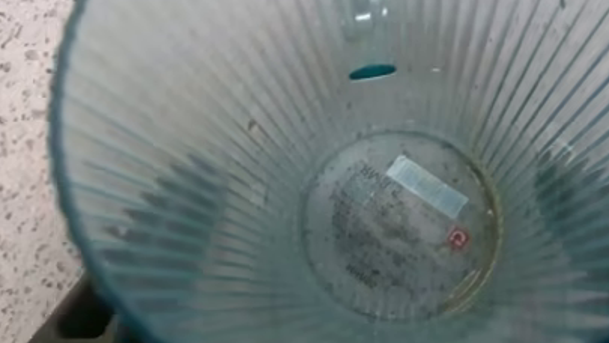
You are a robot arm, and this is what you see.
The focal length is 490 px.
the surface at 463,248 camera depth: 0.142 meters
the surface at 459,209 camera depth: 0.146 meters
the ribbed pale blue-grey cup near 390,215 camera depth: 0.150 meters
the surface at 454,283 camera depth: 0.139 meters
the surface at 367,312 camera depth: 0.142 meters
